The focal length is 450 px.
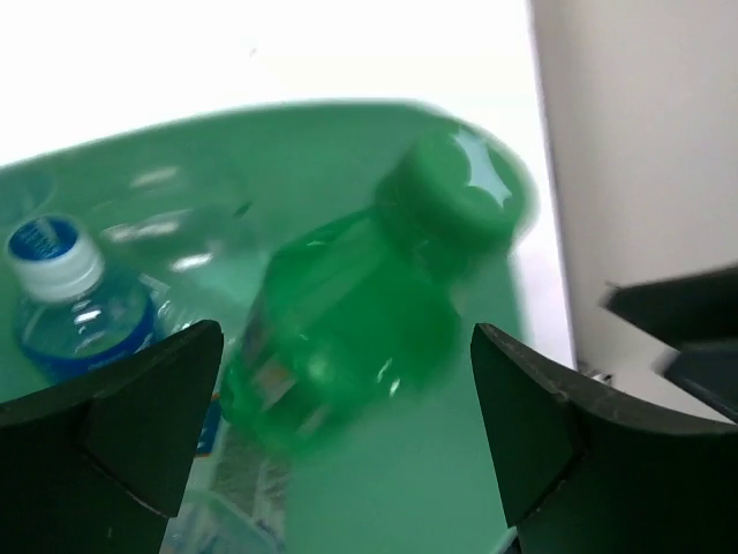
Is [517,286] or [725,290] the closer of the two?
[725,290]

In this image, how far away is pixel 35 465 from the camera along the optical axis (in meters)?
0.07

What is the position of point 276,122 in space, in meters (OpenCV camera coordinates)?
(-0.074, -0.139, 0.398)

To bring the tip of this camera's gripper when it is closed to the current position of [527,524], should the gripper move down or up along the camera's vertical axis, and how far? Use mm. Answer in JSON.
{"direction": "down", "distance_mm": 37}

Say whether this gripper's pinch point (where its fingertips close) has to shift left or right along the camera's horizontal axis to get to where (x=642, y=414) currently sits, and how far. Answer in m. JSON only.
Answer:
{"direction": "right", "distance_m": 0.052}

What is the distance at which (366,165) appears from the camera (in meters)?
0.45

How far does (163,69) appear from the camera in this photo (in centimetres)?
34.5

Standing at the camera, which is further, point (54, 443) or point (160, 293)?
point (160, 293)

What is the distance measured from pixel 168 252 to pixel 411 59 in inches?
12.35

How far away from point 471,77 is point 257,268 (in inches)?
13.20

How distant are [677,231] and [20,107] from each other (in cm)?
69.3

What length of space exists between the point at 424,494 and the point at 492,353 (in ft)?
0.54

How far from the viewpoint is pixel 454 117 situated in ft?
1.67

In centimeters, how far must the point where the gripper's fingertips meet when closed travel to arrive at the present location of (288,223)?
27.5

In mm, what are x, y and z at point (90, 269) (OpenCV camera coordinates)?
(-113, -5, 188)

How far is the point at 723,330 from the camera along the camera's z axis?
240 mm

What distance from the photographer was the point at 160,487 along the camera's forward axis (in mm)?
108

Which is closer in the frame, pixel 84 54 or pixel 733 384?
pixel 733 384

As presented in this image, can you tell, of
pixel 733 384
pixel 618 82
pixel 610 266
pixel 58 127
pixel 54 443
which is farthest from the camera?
pixel 610 266

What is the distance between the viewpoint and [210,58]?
0.36 meters

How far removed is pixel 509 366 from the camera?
111 millimetres

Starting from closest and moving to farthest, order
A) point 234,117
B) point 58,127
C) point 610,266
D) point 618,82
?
point 58,127 → point 234,117 → point 618,82 → point 610,266

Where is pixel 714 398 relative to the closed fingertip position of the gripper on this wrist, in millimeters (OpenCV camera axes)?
(133, 26, 12)

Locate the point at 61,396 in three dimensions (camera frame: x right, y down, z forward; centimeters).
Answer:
(-5.6, 2.2, 8.4)

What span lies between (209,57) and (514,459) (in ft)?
1.23

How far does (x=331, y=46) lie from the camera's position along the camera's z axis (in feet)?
1.38

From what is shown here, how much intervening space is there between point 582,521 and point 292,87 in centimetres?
40.3
